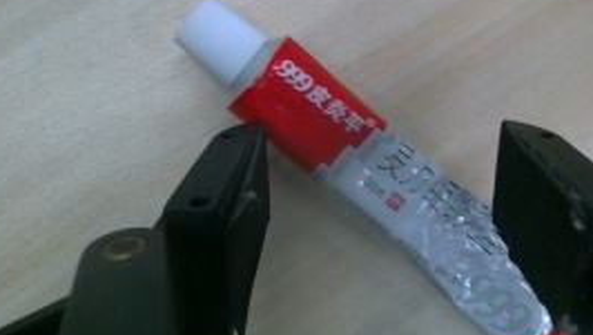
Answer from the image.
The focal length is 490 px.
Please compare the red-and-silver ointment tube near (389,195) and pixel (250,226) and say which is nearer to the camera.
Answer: pixel (250,226)
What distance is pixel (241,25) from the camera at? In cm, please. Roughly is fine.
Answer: 11 cm
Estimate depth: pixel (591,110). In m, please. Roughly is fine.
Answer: 0.13 m
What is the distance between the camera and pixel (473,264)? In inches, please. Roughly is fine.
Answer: 5 in
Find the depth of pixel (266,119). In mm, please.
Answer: 109 mm
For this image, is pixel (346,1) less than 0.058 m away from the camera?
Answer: no
